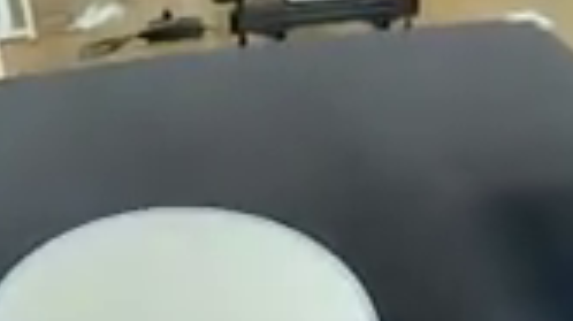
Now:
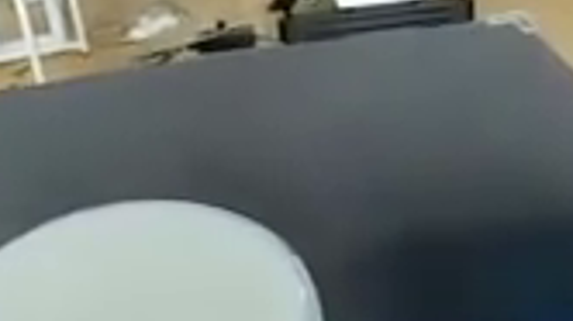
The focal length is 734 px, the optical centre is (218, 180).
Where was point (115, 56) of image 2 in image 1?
[63, 45]
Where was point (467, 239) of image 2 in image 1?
[549, 202]
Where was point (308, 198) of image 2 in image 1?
[409, 169]
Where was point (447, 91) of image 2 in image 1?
[493, 82]
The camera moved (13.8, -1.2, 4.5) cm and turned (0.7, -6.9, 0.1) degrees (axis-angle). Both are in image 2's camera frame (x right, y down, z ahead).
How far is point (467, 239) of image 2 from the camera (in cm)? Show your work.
In image 1: (549, 202)
Lens distortion: too large to triangulate
Depth by eye ≈ 37.6 cm
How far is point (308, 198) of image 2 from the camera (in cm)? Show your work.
In image 1: (409, 169)
Lens distortion: small
Without the rotation = (409, 169) rotated by (-0.7, 6.9, -0.1) degrees = (507, 177)
Parallax in x = 507 - 308 = 199 px
Pixels from centre = 507 - 218 = 289 px
Depth = (focal length * move right - pixels from centre * move ahead) / parallax = (734 * 13.8 - 289 * 4.5) / 199 = (10129.2 - 1300.5) / 199 = 8828.7 / 199 = 44.4 cm
